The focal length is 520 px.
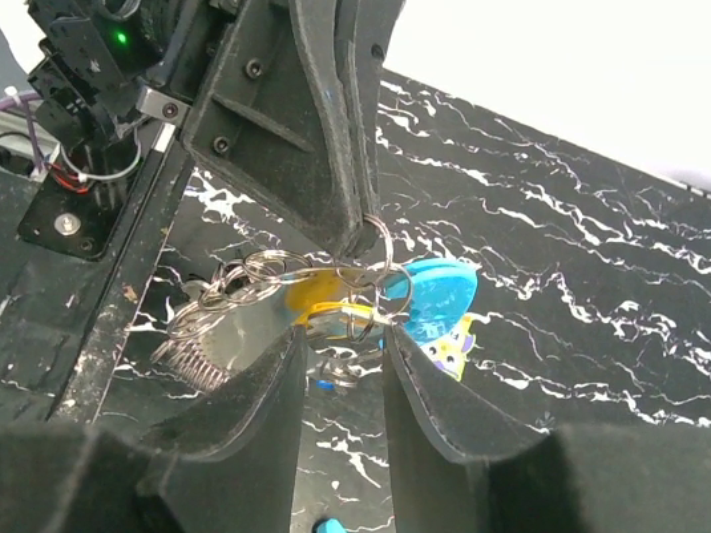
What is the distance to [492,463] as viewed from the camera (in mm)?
43

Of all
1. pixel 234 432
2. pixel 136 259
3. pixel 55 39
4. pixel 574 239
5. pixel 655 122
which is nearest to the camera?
pixel 234 432

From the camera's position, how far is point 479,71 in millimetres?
676

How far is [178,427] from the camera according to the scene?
76 mm

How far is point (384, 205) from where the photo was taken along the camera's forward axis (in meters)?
0.555

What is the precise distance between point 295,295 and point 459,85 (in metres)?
0.574

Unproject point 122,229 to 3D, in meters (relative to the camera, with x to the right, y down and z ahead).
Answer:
(-0.206, -0.033, 0.457)

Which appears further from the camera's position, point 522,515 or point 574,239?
point 574,239

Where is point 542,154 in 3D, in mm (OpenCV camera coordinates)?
(239, -142, 665)

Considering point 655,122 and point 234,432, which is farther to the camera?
point 655,122

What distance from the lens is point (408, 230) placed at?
552 millimetres

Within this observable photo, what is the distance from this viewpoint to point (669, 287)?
0.642 metres

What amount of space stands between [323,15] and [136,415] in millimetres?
343

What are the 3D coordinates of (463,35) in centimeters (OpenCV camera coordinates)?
(13.1, -28.2, 63.6)

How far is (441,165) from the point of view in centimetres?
60.3

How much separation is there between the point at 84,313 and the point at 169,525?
42.7cm

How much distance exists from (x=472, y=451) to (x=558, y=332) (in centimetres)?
53.9

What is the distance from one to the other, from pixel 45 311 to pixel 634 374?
58.3cm

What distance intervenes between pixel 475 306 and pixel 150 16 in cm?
40.0

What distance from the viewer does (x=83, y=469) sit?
32mm

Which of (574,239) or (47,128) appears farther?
(574,239)

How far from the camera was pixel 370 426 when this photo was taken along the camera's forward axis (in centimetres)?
45.5

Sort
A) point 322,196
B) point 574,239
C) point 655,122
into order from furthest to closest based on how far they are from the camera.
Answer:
point 655,122, point 574,239, point 322,196
